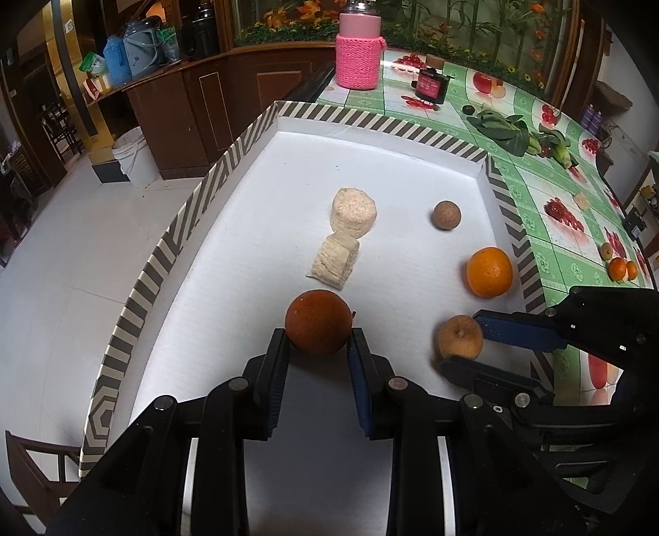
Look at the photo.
Camera-to-point at <196, 179> range? Around 54.3 inches.
How far apart, point to point, are the point at <431, 355> and the point at <146, 339>? Around 6.2 inches.
Which one is less deep in the scene, the point at <141, 174> or the point at <431, 355>? The point at <431, 355>.
Give me the depth of the point at <518, 227>. Around 5.7 inches.
